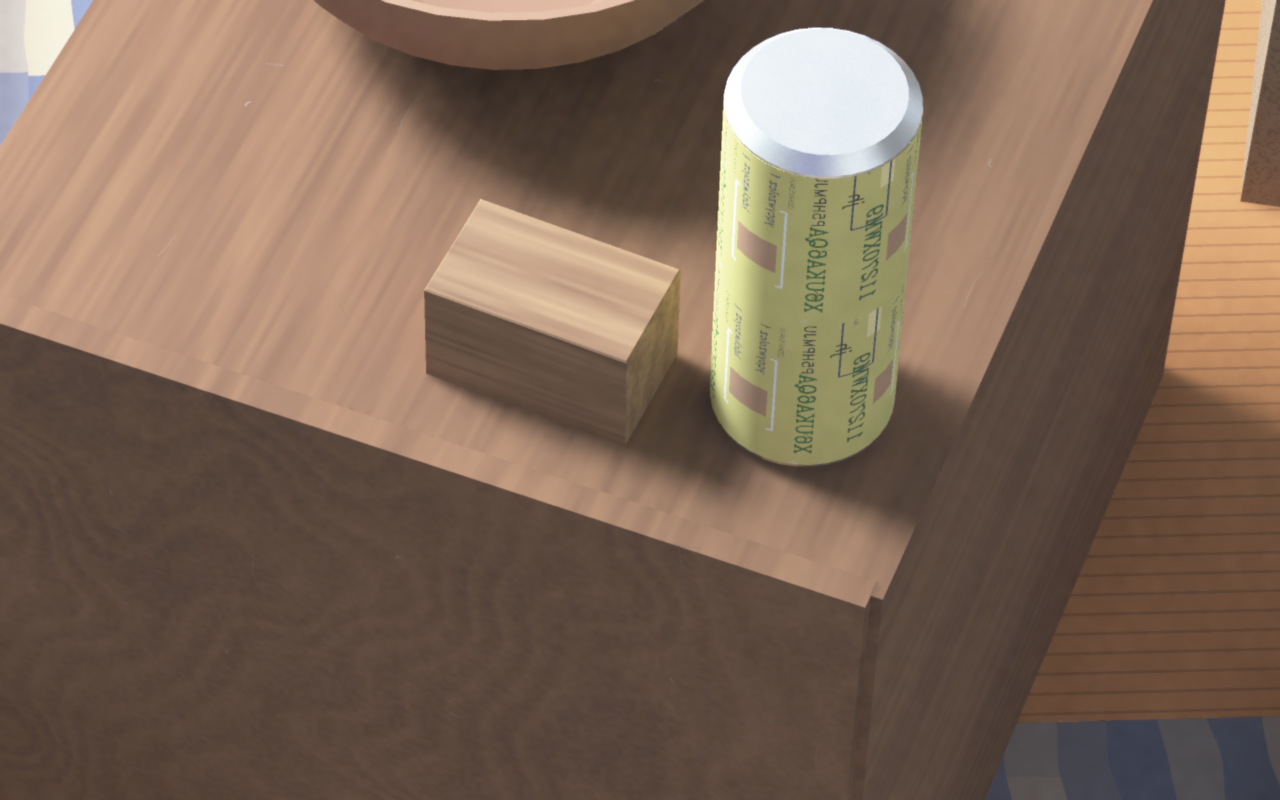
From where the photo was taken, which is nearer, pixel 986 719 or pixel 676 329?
pixel 676 329

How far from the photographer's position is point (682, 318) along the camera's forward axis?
4.653ft

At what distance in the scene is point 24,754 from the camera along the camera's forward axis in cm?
159.5

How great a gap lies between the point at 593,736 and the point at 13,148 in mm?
247

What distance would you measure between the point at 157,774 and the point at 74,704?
37 mm

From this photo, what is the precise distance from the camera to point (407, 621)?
1448 millimetres

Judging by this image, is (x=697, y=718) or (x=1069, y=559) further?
(x=1069, y=559)

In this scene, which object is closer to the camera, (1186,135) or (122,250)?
(122,250)

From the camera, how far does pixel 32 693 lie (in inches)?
61.54

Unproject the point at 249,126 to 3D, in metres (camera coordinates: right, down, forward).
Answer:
(-0.117, -0.082, 1.461)

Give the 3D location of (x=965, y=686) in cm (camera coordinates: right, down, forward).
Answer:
(10.5, 9.3, 157.3)

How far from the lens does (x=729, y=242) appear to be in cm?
132.5

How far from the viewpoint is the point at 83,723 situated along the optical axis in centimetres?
156.5

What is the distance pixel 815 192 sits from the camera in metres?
1.286

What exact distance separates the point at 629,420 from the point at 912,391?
0.084 metres

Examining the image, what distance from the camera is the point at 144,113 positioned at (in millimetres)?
1463

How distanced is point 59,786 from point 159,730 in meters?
0.068
